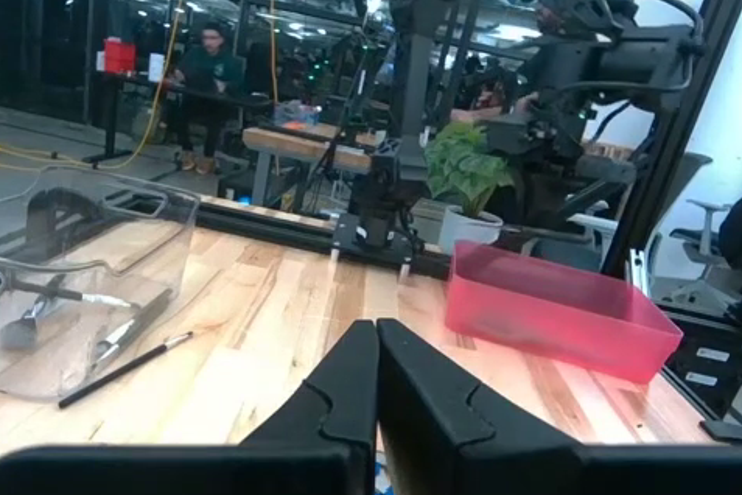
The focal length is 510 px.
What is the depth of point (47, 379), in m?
0.380
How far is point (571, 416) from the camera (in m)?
0.492
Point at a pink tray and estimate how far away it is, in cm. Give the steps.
Location: (571, 315)
Edges: (450, 281), (676, 344)
Span in the image = √((676 - 450)² + (344 - 281)²) = 235 px
Real span ≈ 25.6 cm
Depth = focal length · real span / span in the image = 510 · 25.6 / 235 = 55.6 cm
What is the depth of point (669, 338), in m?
0.555
